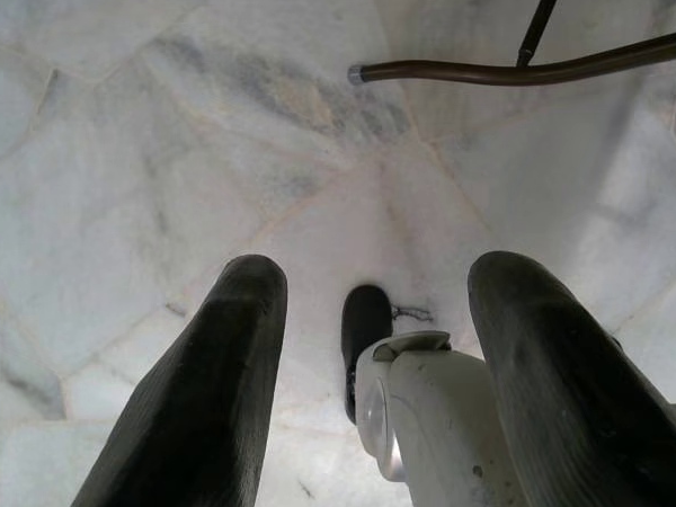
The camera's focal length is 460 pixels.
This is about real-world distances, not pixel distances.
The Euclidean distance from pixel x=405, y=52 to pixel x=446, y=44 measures 0.060 metres.
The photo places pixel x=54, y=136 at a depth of 0.664 metres.
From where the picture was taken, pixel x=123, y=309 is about 0.661 metres away.
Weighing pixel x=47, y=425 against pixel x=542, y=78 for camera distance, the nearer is pixel x=542, y=78.
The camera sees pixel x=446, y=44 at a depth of 0.641 metres.
